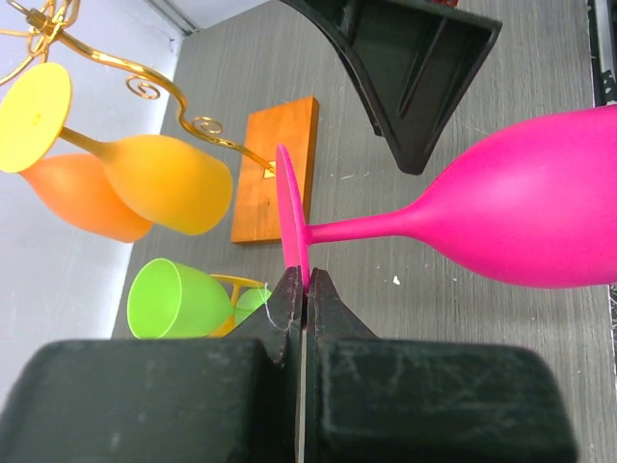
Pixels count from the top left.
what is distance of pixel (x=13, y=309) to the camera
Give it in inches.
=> Approximately 22.2 inches
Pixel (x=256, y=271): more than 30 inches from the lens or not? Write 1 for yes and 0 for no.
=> 0
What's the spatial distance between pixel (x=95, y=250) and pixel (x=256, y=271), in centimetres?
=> Approximately 34.1 centimetres
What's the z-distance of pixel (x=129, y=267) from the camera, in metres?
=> Approximately 0.689 metres
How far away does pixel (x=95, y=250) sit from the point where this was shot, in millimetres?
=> Approximately 672 millimetres
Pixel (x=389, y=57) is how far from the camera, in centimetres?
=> Approximately 16.9 centimetres
